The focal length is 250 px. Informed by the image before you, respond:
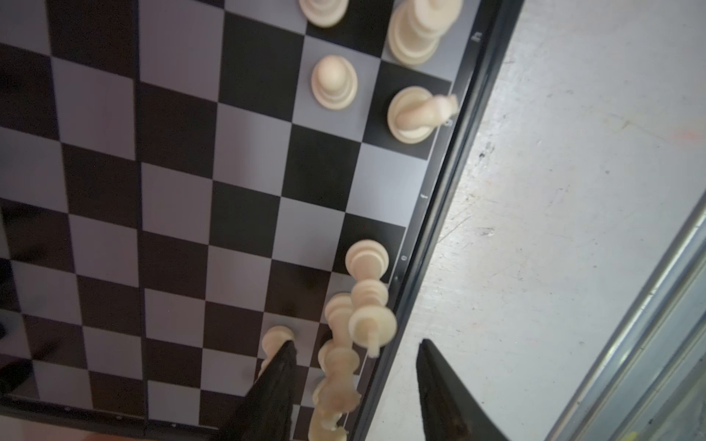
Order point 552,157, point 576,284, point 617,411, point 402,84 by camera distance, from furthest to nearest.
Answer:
1. point 617,411
2. point 576,284
3. point 552,157
4. point 402,84

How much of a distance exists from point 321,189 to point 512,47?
0.323 ft

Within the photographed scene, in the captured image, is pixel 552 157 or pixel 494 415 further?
pixel 494 415

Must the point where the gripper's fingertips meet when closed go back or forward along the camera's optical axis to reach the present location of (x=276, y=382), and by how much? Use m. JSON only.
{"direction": "back", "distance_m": 0.022}

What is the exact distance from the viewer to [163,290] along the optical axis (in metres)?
0.114

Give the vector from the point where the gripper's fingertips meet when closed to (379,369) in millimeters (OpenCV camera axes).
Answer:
(14, 22, 34)

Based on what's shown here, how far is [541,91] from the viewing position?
0.362ft

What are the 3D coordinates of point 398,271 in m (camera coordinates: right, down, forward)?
(0.020, 0.023, 0.114)

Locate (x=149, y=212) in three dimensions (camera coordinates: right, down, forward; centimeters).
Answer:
(-8.5, -0.3, 10.2)

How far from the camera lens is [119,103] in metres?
0.090

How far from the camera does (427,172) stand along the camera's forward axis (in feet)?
0.328

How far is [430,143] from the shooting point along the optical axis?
9.7 centimetres

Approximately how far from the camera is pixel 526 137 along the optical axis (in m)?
0.116

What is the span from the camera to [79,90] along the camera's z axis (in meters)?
0.089

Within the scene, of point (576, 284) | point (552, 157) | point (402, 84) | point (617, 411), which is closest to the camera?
point (402, 84)

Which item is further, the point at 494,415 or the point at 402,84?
the point at 494,415

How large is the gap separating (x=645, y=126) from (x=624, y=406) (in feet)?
0.590

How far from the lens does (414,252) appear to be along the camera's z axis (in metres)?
0.109

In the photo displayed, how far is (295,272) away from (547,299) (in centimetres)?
14.5

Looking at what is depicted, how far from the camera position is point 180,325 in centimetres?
12.0

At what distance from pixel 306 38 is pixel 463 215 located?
10.1 cm

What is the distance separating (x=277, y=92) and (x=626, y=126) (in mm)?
157

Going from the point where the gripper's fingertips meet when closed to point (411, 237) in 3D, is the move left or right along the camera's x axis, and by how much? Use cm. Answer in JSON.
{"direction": "right", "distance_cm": 2.6}

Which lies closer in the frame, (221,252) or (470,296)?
(221,252)

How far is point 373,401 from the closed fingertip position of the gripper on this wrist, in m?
0.060

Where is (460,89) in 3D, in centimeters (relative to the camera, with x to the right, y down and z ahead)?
(3.9, -4.4, 9.1)

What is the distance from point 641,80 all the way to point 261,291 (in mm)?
193
